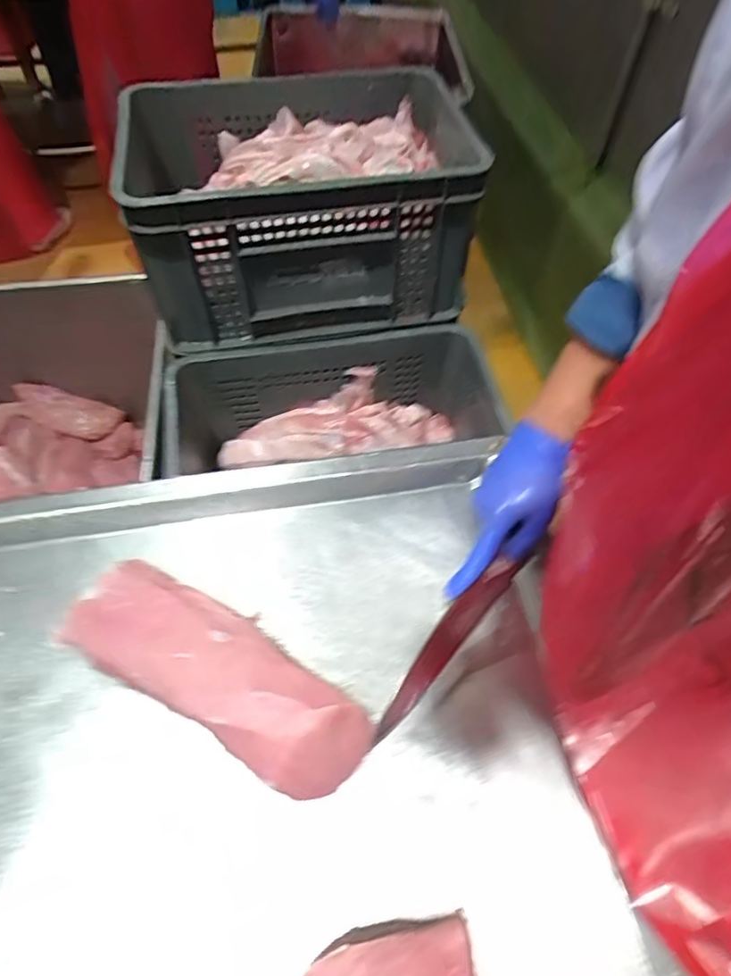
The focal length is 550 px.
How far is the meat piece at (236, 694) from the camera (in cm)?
50.7
